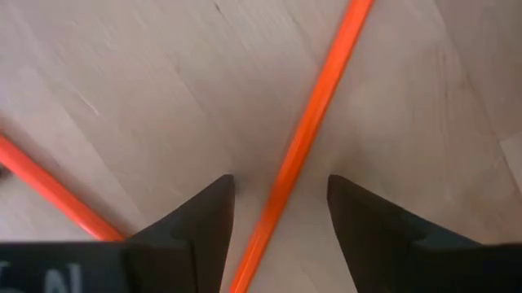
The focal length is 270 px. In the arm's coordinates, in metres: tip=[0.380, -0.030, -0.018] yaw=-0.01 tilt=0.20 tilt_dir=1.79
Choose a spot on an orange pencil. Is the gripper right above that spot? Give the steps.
Orange pencil: pixel (17, 162)
Spot straight below the gripper: (285, 190)
Gap right in the picture ≈ -0.103 m
Gap up in the picture ≈ 0.013 m
Picture right, in the arm's axes = (cos(yaw), sin(yaw)) = (cos(-0.01), sin(-0.01)) = (1.000, -0.010)
Picture up, in the arm's axes = (-sin(yaw), cos(yaw)) = (0.010, 1.000)
Move = gap right * picture right + gap up * picture up = -0.103 * (1.000, -0.010) + 0.013 * (0.010, 1.000) = (-0.103, 0.014) m
New position = tip + move = (0.380, -0.030) + (-0.103, 0.014) = (0.277, -0.016) m
Distance to move = sqrt((-0.103)^2 + 0.014^2) = 0.104 m
Lined up (within 0.02 m)? 0.104 >= 0.02, so no
